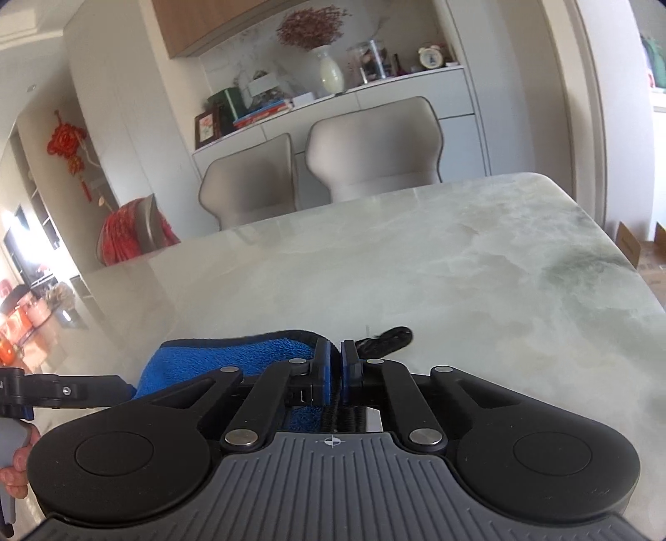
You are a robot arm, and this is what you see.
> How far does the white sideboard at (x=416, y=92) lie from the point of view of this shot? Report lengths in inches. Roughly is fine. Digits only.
37
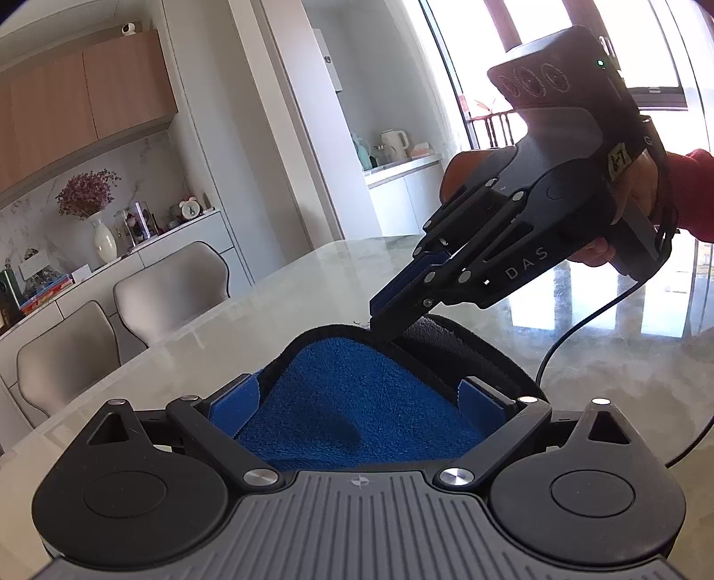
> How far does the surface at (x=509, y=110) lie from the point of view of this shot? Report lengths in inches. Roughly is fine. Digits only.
72
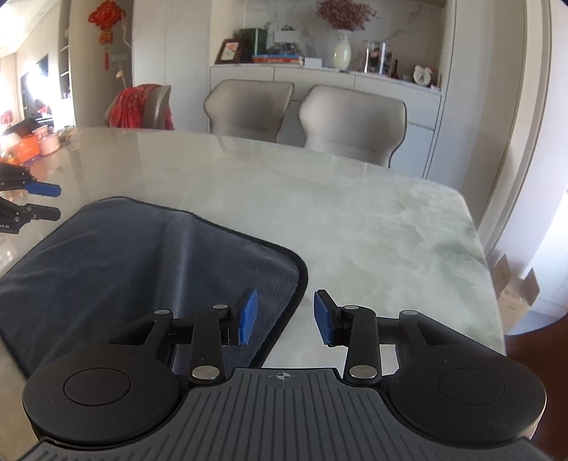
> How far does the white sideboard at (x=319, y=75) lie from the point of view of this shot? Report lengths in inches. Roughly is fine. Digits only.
43
